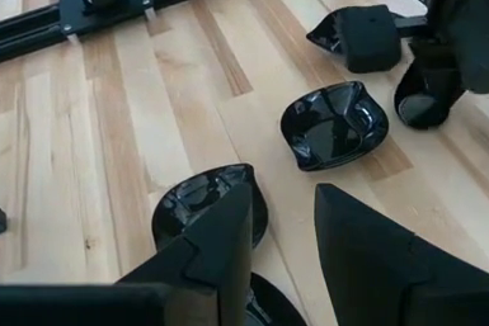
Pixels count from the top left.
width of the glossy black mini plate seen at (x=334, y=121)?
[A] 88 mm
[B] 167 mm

A

